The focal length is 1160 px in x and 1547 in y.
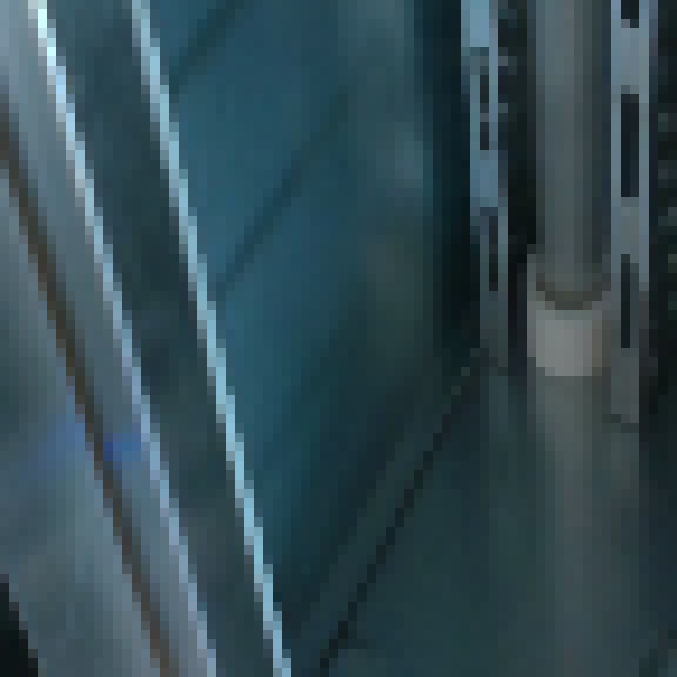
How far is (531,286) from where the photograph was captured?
0.21 m

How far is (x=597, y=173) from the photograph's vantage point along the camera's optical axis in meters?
0.19

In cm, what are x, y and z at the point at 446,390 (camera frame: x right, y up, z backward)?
(1.9, -0.7, -20.9)

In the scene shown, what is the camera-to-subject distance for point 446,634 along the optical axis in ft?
0.61

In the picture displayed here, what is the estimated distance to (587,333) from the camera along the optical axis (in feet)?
0.67

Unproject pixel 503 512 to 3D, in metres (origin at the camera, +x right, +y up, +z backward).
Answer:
(0.027, -0.022, -0.195)

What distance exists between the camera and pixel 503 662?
18.1 cm

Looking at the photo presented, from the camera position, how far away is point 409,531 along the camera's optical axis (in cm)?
19.5

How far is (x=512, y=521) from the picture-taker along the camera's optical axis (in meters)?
0.19

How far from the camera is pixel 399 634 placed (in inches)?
7.29

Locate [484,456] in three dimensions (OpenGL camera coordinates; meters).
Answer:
(0.025, -0.015, -0.202)

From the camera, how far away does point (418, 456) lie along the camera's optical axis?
0.20 m
